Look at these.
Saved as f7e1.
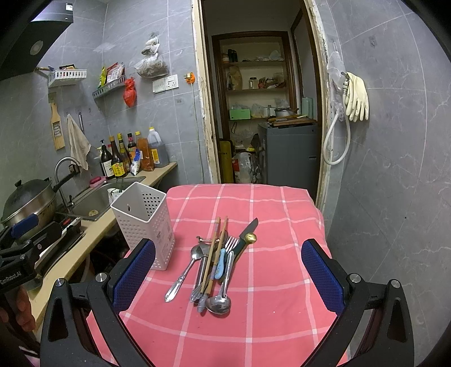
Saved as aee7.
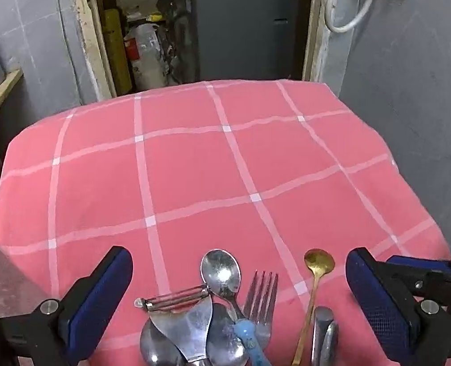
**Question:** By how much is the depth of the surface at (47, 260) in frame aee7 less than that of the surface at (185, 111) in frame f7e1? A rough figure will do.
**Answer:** 694 millimetres

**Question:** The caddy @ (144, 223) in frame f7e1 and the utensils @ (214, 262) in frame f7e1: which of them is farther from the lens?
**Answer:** The utensils

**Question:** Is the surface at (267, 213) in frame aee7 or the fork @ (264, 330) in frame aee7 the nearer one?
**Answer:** The fork @ (264, 330) in frame aee7

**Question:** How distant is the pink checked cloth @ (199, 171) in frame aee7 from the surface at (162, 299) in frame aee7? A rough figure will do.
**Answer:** 133 millimetres

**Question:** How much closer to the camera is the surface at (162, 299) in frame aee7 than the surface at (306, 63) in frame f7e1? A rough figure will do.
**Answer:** 1034 millimetres

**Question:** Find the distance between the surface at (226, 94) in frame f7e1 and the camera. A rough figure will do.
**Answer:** 1976 millimetres

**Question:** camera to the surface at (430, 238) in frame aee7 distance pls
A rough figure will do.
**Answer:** 226 millimetres

